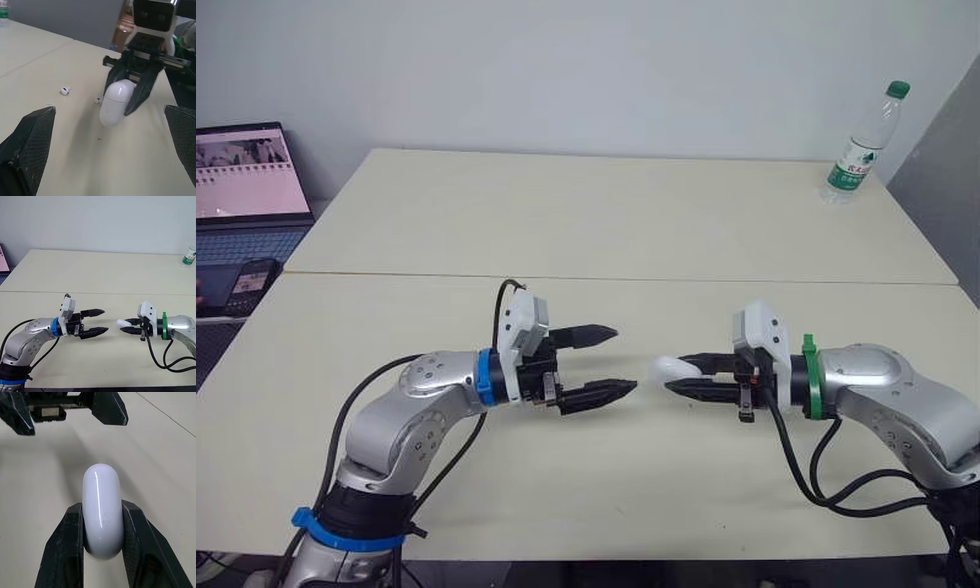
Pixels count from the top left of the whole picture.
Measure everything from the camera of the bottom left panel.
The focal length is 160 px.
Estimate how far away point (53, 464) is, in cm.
26.7
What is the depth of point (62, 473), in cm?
25.2
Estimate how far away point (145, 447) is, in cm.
28.1
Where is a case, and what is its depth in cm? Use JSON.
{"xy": [101, 506], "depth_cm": 7.6}
